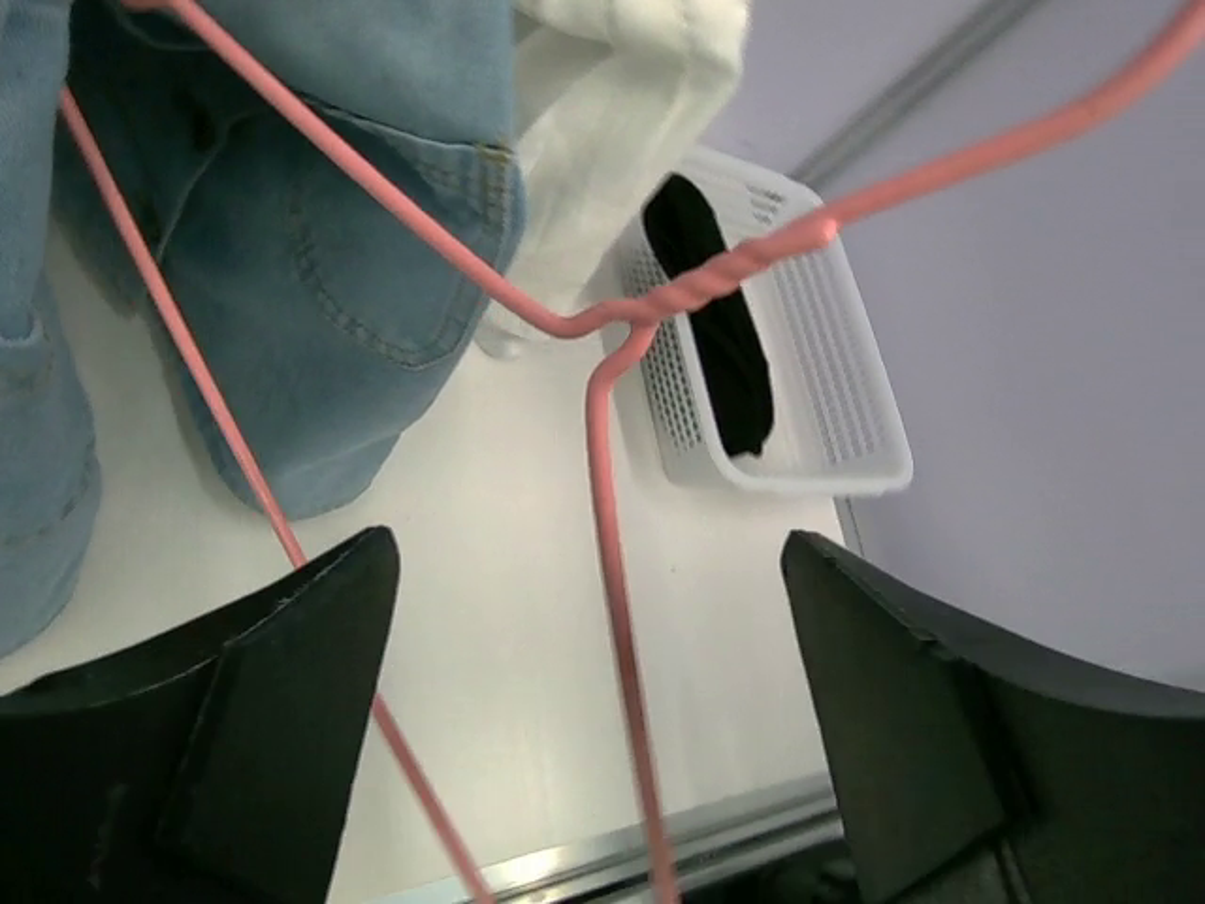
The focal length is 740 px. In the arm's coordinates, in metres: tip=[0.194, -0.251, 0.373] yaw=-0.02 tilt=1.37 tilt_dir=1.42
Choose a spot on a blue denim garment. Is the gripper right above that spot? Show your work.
Blue denim garment: pixel (332, 324)
Where the gripper would land: (258, 726)
Offset right in the image ~ -0.034 m (measured in the arm's xy plane; from this camera angle, the point appears right of the landing spot)
Offset up in the image ~ 0.154 m
Image right, in the arm's axes = (cos(yaw), sin(yaw)) = (cos(-0.02), sin(-0.02)) = (1.000, -0.020)
Image up, in the arm's axes = (-sin(yaw), cos(yaw)) = (0.020, 1.000)
Move = offset right * image right + offset up * image up = -0.034 * (1.000, -0.020) + 0.154 * (0.020, 1.000) = (-0.031, 0.155) m
New position = tip + move = (0.194, -0.251) + (-0.031, 0.155) = (0.163, -0.096) m
Length of the move = sqrt((-0.031)**2 + 0.155**2) = 0.158 m
Lined up (within 0.02 m)? 0.158 >= 0.02, so no
